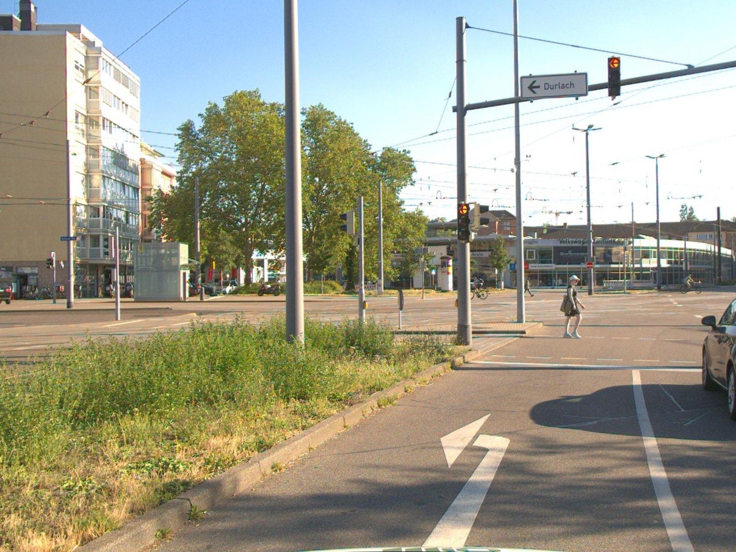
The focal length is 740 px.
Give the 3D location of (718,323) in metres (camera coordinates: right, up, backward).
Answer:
(4.81, -0.62, -9.98)

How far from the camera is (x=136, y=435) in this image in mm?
6793

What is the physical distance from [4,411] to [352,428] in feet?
10.4

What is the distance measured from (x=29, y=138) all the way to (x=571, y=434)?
69619 millimetres

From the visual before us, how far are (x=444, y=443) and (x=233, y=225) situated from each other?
70441 mm

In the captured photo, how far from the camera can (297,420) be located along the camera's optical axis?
290 inches

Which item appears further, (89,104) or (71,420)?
(89,104)

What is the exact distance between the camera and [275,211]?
74791 millimetres

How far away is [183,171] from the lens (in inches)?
2945

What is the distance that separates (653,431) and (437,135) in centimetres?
1630

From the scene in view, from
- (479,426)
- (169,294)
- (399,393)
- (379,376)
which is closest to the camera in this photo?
(479,426)

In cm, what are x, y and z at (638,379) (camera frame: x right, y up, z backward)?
(418, -153, -1130)

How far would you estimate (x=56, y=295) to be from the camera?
5666cm

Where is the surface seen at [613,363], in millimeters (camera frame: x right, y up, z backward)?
(4563, -1541, -13620)

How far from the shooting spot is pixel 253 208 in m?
72.7

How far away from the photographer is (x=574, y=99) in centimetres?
1656

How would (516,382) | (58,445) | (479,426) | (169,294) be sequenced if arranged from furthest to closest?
(169,294)
(516,382)
(479,426)
(58,445)

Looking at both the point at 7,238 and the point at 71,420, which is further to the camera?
the point at 7,238

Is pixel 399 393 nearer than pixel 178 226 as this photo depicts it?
Yes

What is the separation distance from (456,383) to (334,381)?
2.39 m

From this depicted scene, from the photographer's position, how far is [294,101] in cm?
1166

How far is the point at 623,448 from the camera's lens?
6729 mm

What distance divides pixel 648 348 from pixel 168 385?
39.4 ft
